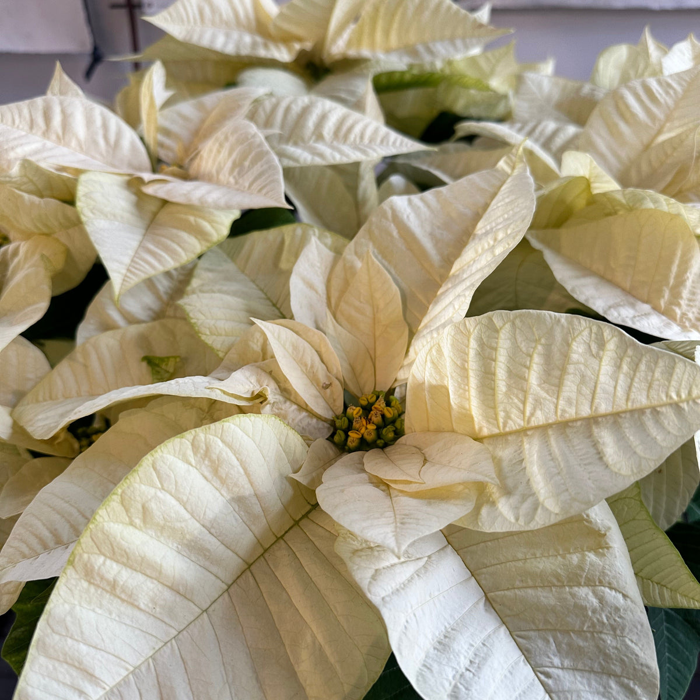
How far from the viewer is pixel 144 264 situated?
327 millimetres

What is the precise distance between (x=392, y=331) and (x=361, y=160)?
138 millimetres

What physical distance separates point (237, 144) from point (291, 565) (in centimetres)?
25

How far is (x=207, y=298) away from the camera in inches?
13.3

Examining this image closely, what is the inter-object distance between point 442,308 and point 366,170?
0.57 feet

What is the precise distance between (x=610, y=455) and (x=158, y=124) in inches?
15.1

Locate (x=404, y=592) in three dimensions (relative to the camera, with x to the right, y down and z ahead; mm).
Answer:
(20, 88, 221)

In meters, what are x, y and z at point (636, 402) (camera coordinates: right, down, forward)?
(0.11, 0.02, 0.23)

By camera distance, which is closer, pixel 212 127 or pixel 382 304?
pixel 382 304

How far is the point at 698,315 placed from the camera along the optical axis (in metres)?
0.30

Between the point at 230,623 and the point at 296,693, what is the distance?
0.12 ft

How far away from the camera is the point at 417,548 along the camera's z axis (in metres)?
0.24

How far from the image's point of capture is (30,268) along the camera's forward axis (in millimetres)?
363

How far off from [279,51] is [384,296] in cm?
34

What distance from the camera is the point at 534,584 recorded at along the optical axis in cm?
24

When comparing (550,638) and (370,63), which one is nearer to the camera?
(550,638)

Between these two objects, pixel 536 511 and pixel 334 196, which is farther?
pixel 334 196

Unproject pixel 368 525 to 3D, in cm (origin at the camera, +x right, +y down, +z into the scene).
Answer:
(1, 6, 22)

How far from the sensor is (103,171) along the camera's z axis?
37 cm

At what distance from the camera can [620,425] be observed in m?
0.23

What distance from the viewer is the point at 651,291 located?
1.03 ft

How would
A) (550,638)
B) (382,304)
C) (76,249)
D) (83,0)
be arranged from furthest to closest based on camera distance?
(83,0) → (76,249) → (382,304) → (550,638)

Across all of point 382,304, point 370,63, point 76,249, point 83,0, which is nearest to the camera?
point 382,304
